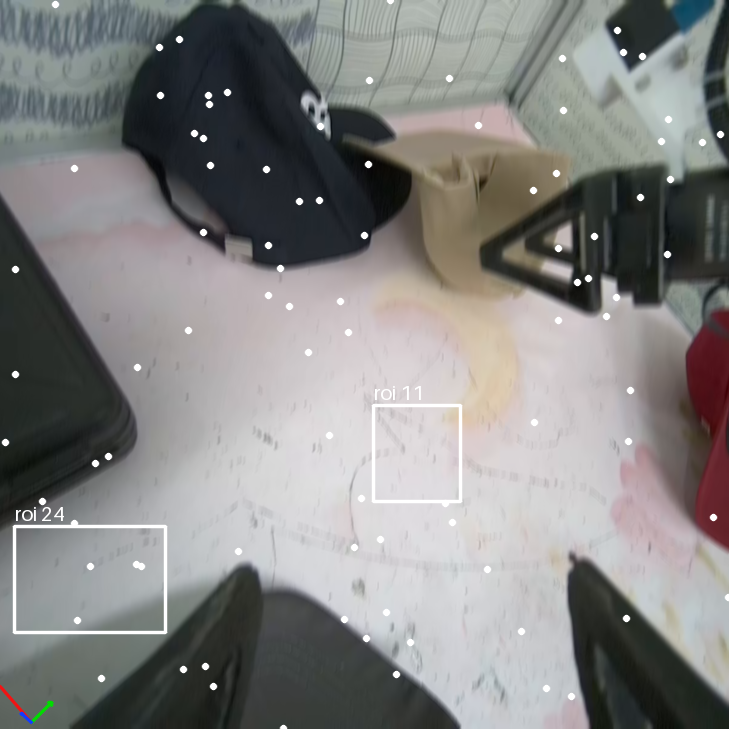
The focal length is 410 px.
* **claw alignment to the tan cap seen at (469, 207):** Right 4 centimeters, up 4 centimeters
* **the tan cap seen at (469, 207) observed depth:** 29 centimeters
